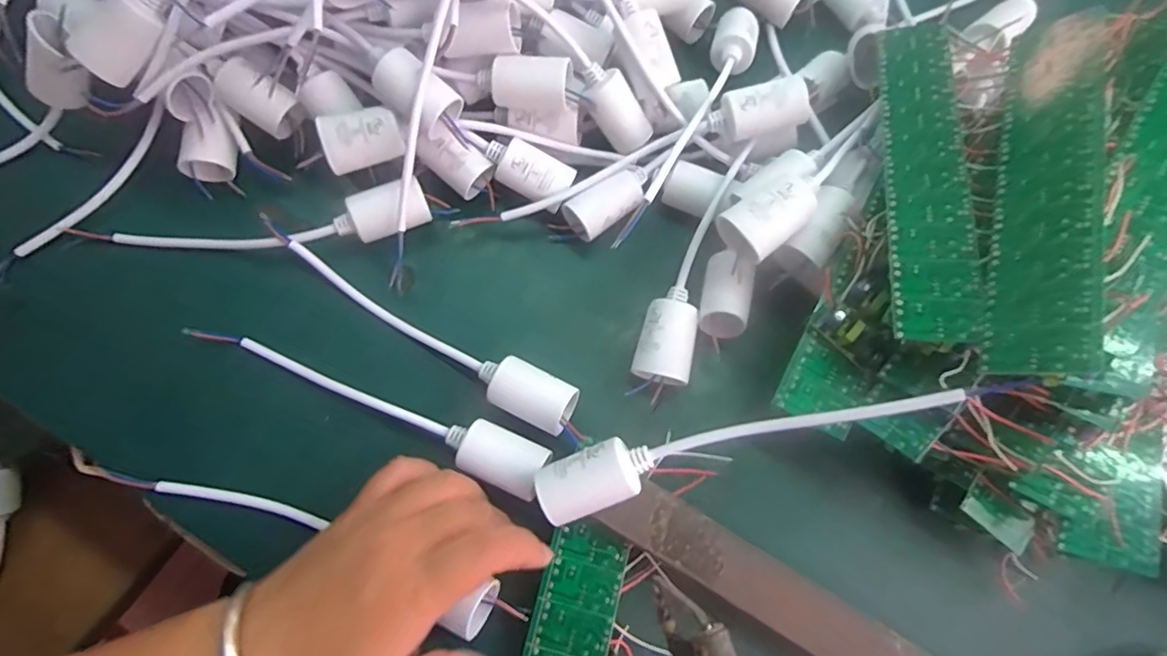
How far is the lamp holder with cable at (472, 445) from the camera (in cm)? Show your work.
Edge pixels: (185, 329), (533, 492)
Physical size ≈ 20.7 cm
Size in pixels = sqrt((533 - 185)^2 + (492 - 329)^2) = 384 px
Focal length ≈ 590 px
Depth = focal length * physical size / size in pixels = 590 * 20.7 / 384 = 31.8 cm
